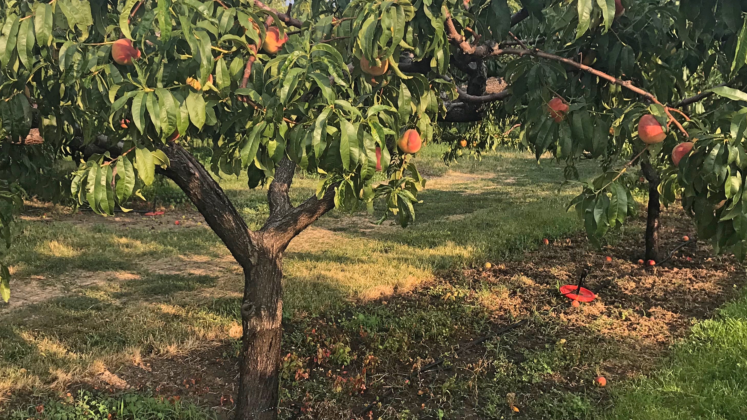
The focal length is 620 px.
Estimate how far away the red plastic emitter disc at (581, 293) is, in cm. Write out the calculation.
Edges: (559, 288), (596, 297)
Actual span ≈ 39.2 cm
Apparent span = √((596 − 559)² + (297 − 288)²) = 38 px
Depth = focal length × actual span ÷ apparent span = 620 × 39.2 ÷ 38 = 639.6 cm
